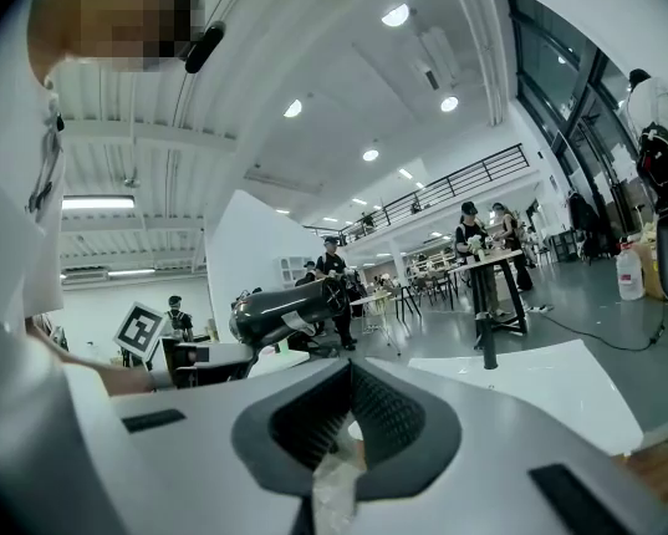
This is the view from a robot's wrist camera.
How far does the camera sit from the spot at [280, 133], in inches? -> Close to 198.0 inches.
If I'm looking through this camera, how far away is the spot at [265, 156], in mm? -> I'd say 5802 millimeters.
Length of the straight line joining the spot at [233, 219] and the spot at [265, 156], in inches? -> About 148.6 inches apart.
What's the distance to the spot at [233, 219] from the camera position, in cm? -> Looks like 345.5 centimeters.
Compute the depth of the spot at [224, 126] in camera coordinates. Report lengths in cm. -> 145.3 centimeters, roughly.
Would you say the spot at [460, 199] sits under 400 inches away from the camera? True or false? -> True.
